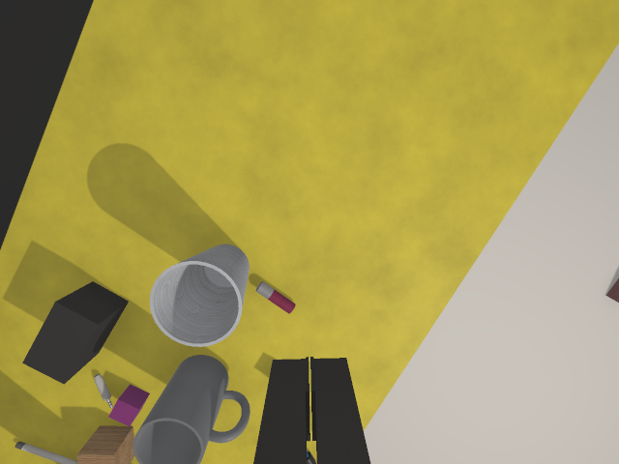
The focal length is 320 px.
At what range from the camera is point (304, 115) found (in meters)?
0.359

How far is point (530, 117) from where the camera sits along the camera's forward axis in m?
0.364

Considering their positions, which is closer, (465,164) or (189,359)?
(465,164)

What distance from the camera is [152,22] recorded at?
0.338 m

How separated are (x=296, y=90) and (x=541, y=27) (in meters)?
0.271

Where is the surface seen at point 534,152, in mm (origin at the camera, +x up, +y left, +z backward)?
(92, -259, -371)

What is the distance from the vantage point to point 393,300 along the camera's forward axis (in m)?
0.404

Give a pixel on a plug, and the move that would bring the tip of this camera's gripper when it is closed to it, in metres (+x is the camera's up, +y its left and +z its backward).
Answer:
[103,389], offset (-0.142, 0.263, -0.282)

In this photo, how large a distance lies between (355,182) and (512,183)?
18.4 centimetres

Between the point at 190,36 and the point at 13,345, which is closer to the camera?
the point at 190,36

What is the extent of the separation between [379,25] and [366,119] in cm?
9.6

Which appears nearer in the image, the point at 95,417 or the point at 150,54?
the point at 150,54

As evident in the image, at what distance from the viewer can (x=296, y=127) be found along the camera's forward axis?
0.361m

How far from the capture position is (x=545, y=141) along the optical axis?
36.9cm

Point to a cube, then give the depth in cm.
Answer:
[129,405], 39.4 cm

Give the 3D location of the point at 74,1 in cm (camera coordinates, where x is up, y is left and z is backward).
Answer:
(46.5, 47.2, -64.9)

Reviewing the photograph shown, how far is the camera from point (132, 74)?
347 mm

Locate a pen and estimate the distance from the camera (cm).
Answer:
(44, 453), 43.1 cm

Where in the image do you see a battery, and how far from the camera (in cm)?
[276,297], 38.5 cm

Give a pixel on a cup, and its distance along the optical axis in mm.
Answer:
[201, 296], 356 mm

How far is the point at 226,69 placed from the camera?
1.142 ft

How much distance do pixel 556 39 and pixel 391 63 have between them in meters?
0.180

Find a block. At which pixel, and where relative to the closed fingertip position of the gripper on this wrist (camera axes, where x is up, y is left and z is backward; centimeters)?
(74,332), offset (-4.6, 24.7, -21.0)
